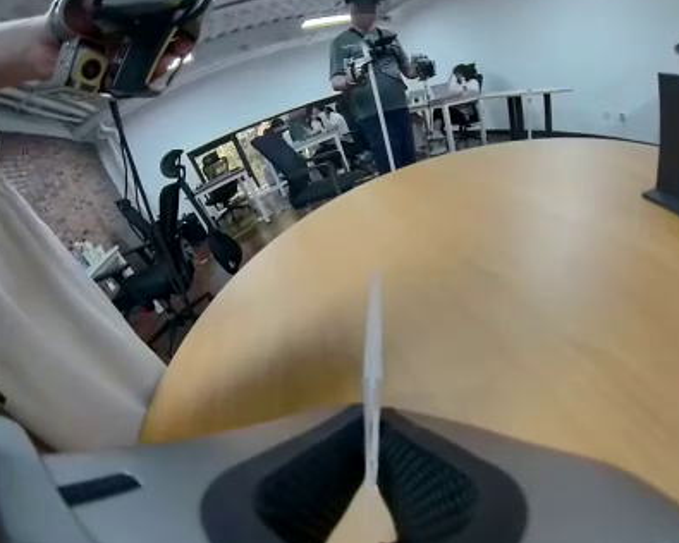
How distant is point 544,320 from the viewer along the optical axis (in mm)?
154

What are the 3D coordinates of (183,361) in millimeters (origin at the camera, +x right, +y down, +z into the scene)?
(-187, 105, 280)

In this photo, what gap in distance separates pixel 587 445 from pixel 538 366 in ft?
0.186

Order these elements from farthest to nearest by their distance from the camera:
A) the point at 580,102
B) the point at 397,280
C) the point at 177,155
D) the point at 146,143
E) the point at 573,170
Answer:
1. the point at 146,143
2. the point at 580,102
3. the point at 177,155
4. the point at 573,170
5. the point at 397,280

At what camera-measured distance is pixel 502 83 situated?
285.5cm

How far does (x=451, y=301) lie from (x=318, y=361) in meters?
0.123

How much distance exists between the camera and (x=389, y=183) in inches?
21.10

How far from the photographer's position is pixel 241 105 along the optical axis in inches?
173.96

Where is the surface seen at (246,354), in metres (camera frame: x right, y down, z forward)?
(-0.094, 0.083, 0.250)

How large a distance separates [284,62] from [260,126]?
134.8 cm

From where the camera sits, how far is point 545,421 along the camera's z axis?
0.342 ft

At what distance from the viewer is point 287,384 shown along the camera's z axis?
20.1cm

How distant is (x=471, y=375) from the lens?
0.148m

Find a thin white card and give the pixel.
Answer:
[373,356]

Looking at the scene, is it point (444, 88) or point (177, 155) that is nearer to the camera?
point (177, 155)

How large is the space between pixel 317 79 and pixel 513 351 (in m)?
6.087

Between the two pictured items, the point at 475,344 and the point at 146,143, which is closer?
the point at 475,344

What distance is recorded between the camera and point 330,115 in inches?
126.93
